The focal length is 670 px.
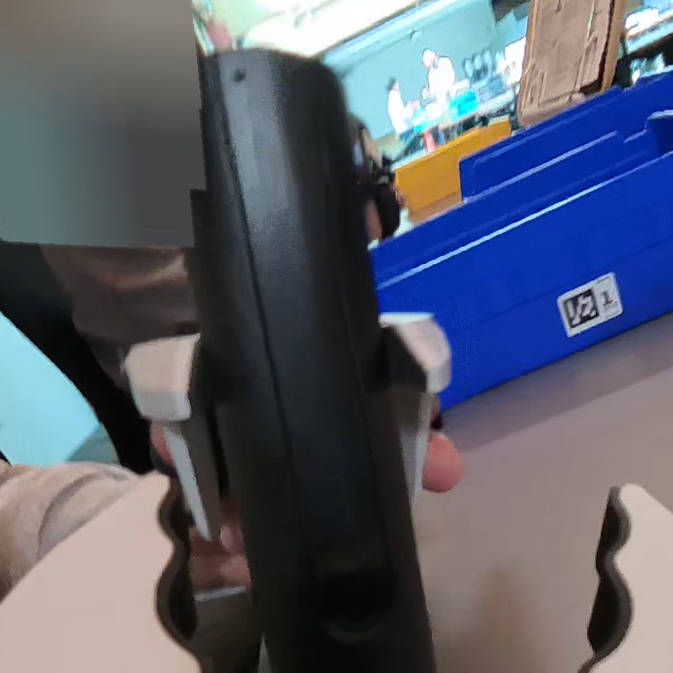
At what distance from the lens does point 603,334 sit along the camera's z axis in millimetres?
481

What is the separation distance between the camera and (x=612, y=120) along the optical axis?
0.878 meters

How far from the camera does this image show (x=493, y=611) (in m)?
0.261

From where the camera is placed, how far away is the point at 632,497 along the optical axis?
11.2cm

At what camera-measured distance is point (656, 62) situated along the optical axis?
4.255 metres

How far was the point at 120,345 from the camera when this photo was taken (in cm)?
108.4

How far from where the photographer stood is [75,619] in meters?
0.086

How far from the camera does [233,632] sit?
324mm

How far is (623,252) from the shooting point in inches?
18.12
